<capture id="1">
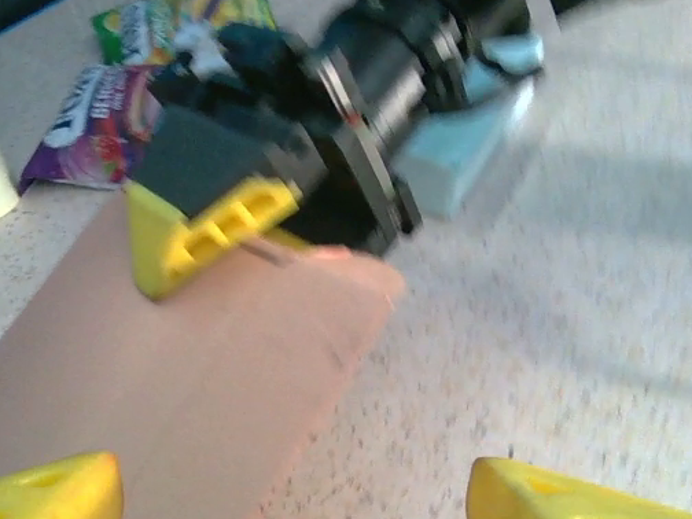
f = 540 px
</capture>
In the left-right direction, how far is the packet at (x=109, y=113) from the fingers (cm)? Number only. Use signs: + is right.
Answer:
-13.2
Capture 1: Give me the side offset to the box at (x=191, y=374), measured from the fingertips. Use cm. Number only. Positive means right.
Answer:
-3.2
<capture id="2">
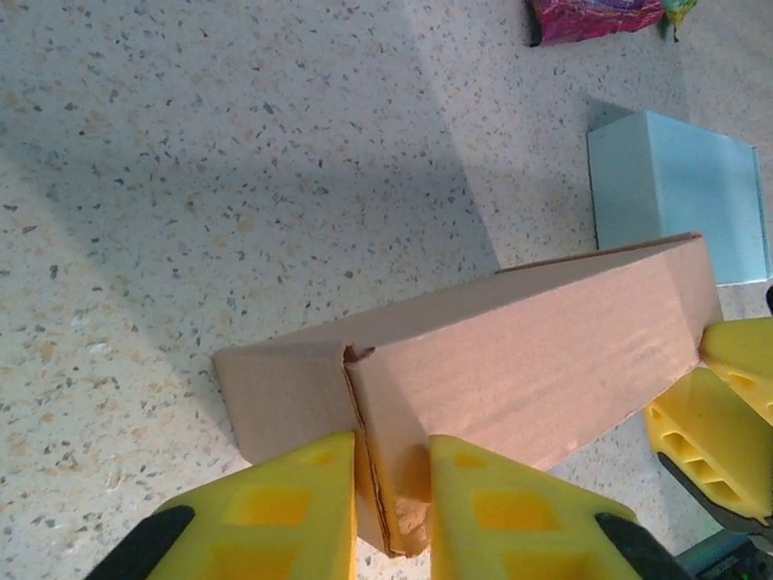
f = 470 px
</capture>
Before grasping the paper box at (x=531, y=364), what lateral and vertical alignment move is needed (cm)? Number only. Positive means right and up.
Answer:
3.3, 0.6
